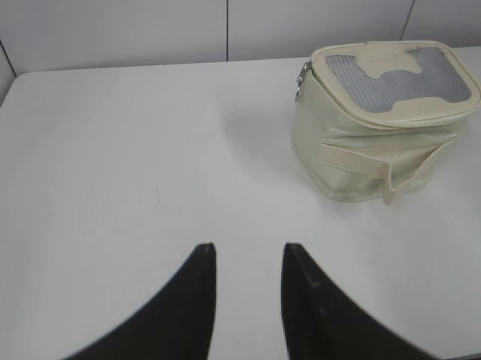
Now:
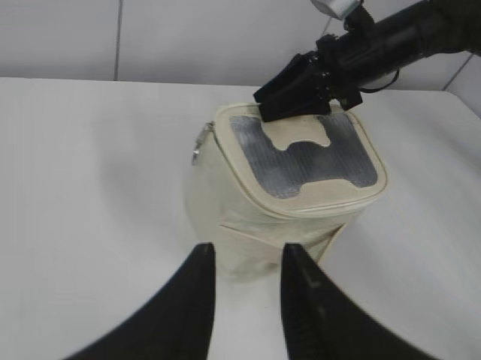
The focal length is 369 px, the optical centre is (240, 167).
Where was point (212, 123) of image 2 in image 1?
[310, 62]
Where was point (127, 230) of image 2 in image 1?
[246, 165]
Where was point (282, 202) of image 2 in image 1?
[377, 114]
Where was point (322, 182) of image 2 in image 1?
[414, 99]
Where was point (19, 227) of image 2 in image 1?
[168, 163]
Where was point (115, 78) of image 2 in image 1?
[227, 59]
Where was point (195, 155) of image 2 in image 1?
[297, 93]
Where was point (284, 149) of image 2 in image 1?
[377, 77]
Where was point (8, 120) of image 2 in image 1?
[152, 95]
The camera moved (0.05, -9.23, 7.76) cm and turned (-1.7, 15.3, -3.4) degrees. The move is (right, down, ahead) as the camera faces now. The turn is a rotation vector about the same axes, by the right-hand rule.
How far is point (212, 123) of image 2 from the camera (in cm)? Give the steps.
Same point in image 1: (310, 62)
Lens distortion: small
Corrected for the turn = (310, 62) rotated by (1.7, -15.3, 3.4) degrees = (217, 53)
Shift in y = 53 - 123 = -70 px
Pixels from centre = 53 - 167 = -114 px
Depth = (focal length * move down - pixels from centre * move ahead) / shift = (369 * (-9.23) - (-114) * 7.76) / (-70) = (-3405.87 - (-884.64)) / (-70) = -2521.23 / (-70) = 36.0 cm
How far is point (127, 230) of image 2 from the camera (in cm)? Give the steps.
Same point in image 1: (246, 165)
Lens distortion: small
Corrected for the turn = (246, 165) rotated by (1.7, -15.3, 3.4) degrees = (146, 151)
Shift in y = 151 - 230 = -79 px
Pixels from centre = 151 - 167 = -16 px
Depth = (focal length * move down - pixels from centre * move ahead) / shift = (369 * (-9.23) - (-16) * 7.76) / (-79) = (-3405.87 - (-124.16)) / (-79) = -3281.71 / (-79) = 41.5 cm
